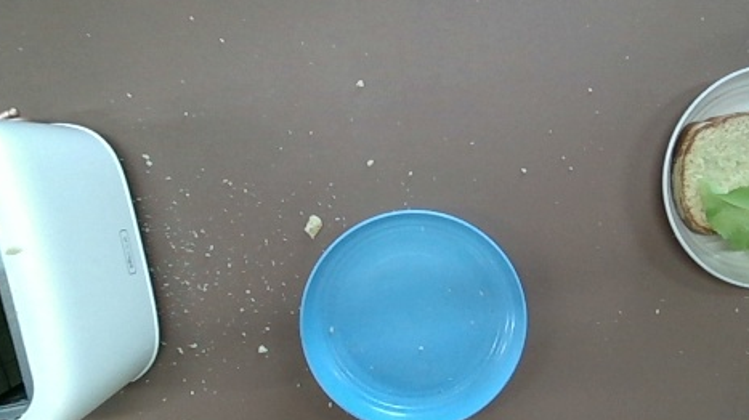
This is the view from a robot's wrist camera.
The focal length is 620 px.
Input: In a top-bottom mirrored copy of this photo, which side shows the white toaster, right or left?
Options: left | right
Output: left
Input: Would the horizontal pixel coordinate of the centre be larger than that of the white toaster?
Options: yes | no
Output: yes
